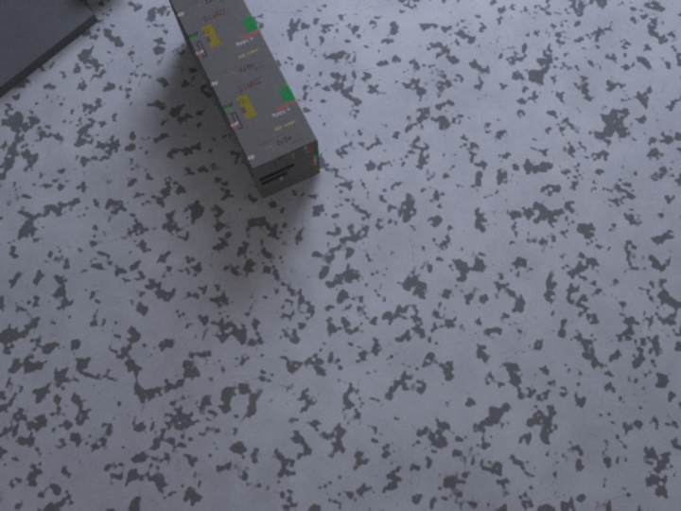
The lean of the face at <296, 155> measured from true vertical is 1°.
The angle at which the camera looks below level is 75°.
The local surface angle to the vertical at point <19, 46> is 90°.
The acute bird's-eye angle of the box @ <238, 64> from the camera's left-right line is 64°.
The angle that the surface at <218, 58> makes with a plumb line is 90°.
